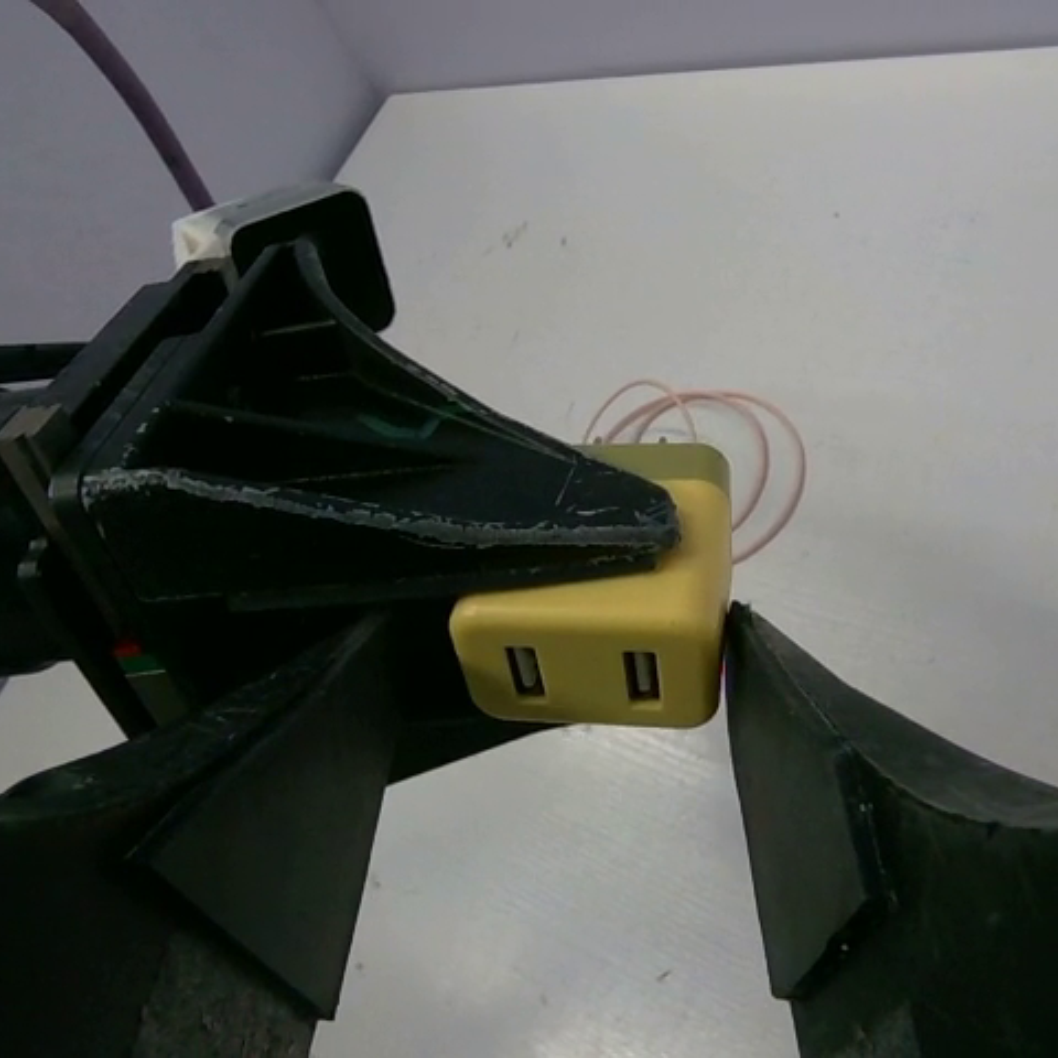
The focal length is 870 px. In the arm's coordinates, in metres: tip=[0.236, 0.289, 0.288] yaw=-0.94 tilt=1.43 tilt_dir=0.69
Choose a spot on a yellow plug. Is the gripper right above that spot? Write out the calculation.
Yellow plug: pixel (620, 649)
Where the gripper would land: (559, 632)
Error right in the image ≈ 0.018 m
Error up in the image ≈ -0.012 m
Image right, in the arm's axes = (cos(yaw), sin(yaw)) = (cos(-0.94), sin(-0.94)) = (0.590, -0.808)
Image up, in the arm's axes = (-sin(yaw), cos(yaw)) = (0.808, 0.590)
Move = error right × image right + error up × image up = 0.018 × (0.590, -0.808) + (-0.012) × (0.808, 0.590) = (0.001, -0.022) m
Target = tip + move = (0.236, 0.289) + (0.001, -0.022) = (0.237, 0.267) m
Distance to move = √(0.001² + (-0.022)²) = 0.022 m
Lined up (within 0.02 m)? 0.022 ≥ 0.02, so no
